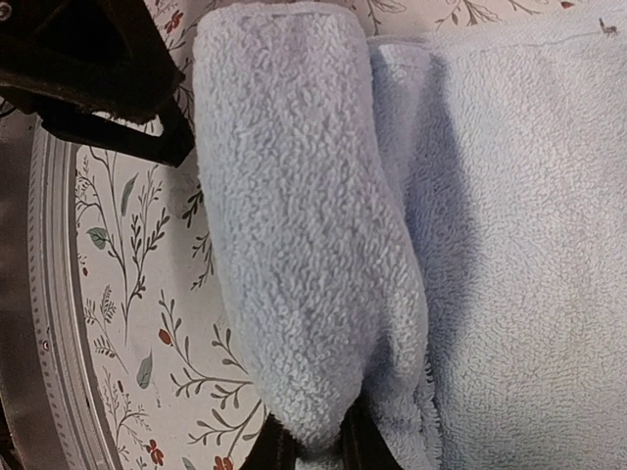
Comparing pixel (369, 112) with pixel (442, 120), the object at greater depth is pixel (442, 120).
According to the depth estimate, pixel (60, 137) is 11.8 centimetres from the camera.
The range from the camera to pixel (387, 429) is 8.3 centimetres.
